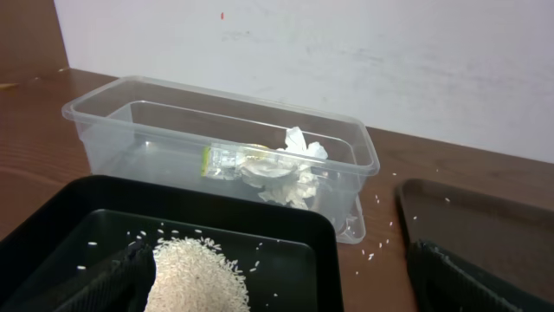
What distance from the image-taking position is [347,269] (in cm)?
29.2

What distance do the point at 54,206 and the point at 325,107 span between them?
48.0cm

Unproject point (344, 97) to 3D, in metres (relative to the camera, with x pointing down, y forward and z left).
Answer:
(-0.120, 0.577, -0.134)

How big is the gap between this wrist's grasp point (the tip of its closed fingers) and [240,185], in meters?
0.197

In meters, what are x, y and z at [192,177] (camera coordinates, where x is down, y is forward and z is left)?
(0.022, 0.290, 0.089)

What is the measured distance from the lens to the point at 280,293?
0.255 m

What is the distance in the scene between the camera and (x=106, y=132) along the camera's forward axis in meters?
0.269

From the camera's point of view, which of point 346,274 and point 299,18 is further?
point 299,18

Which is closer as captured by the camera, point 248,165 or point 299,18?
point 248,165

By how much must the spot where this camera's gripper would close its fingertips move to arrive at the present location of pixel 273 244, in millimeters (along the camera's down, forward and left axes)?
(61, 205, 5)

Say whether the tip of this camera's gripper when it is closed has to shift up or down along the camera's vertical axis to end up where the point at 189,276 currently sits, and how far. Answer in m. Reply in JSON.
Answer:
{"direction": "down", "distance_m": 0.076}

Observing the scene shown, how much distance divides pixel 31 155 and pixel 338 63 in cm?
50.8

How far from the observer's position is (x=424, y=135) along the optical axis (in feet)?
1.970

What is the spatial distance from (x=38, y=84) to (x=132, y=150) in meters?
0.442

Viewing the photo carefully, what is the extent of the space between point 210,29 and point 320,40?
0.214 meters

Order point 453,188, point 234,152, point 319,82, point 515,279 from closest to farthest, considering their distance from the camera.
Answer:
point 234,152 < point 515,279 < point 453,188 < point 319,82

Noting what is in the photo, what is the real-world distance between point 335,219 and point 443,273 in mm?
234

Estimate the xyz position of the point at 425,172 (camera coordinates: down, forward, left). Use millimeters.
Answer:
(28, 482, -253)

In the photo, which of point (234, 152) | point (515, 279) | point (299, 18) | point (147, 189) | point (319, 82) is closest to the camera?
point (234, 152)

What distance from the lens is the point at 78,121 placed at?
263 mm

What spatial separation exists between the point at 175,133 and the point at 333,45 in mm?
382

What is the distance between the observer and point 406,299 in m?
0.273

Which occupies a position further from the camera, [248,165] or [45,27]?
[45,27]

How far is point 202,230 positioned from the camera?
301 mm

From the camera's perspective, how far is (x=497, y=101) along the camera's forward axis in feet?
1.789

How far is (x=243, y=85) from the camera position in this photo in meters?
0.591

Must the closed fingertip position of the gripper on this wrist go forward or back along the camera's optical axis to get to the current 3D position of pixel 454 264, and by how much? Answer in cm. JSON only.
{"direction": "back", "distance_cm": 2.2}
